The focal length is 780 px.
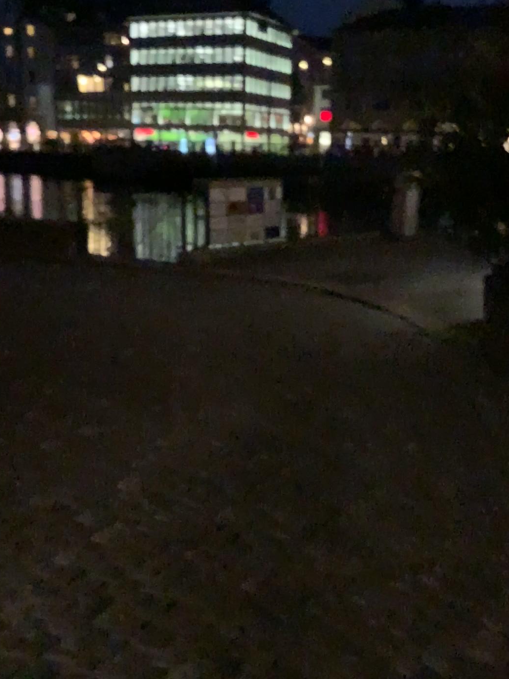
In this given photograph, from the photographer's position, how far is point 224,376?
4874mm

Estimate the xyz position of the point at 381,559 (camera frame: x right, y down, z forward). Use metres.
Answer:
(0.44, 0.76, 2.69)

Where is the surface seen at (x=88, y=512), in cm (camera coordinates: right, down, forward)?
(-63, 66, 300)

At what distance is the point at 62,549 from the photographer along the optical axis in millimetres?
2716

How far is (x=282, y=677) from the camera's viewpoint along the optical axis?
206 centimetres

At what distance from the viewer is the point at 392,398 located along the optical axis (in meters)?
4.50

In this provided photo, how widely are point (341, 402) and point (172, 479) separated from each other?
4.53 ft

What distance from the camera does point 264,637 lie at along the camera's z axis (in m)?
2.23

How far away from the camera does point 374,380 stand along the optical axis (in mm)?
4858

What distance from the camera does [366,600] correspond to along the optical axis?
2.43 metres

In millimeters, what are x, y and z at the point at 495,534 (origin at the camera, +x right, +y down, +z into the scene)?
(894, 723, 2885)

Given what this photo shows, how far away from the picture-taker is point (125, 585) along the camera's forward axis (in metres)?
2.49

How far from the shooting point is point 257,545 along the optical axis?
278 centimetres

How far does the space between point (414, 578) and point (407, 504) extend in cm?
58

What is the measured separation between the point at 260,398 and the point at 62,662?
246 cm
